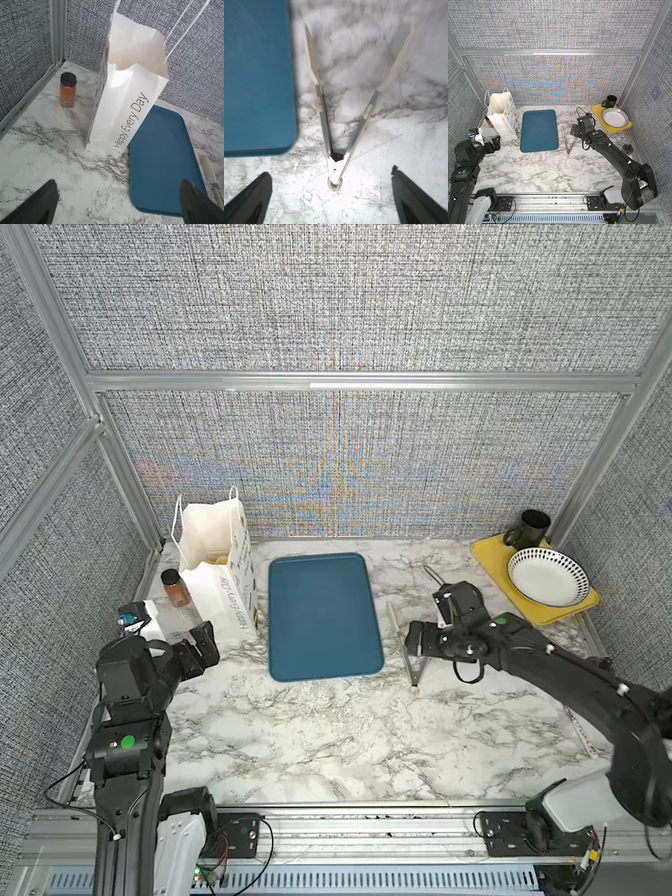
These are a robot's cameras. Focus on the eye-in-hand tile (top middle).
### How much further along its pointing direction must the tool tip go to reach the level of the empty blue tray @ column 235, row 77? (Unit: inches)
approx. 7.4 in

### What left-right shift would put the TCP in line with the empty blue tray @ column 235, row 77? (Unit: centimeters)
left 19.7 cm

